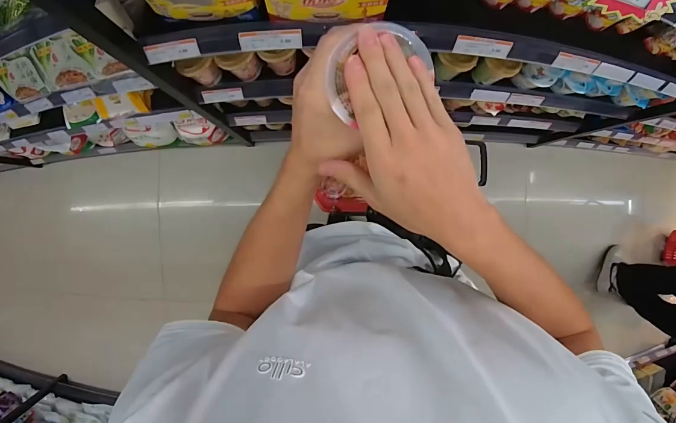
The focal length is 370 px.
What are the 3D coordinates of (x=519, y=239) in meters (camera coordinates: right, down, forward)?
(0.168, 0.026, 0.313)

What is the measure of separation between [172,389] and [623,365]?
39.2 cm

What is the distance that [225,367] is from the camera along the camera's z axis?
235 mm

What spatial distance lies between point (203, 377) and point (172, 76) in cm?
63.1

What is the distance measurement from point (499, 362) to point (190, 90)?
75.7 centimetres

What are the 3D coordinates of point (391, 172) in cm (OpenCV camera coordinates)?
(4.0, -2.9, 27.8)

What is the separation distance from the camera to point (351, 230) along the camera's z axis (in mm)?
570

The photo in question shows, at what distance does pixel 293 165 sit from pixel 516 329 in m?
0.252

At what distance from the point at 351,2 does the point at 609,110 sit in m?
0.825

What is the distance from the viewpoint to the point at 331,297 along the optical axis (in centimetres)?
37.3

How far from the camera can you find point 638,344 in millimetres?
1316

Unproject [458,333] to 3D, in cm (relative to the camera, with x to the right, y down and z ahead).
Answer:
(9.7, 10.1, 28.1)

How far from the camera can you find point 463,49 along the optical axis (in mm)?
532

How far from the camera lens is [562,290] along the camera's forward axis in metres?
0.333

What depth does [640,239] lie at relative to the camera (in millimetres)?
1357

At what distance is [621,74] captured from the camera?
0.518 metres

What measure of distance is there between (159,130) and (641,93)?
4.597ft

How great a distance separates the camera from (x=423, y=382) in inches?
8.54
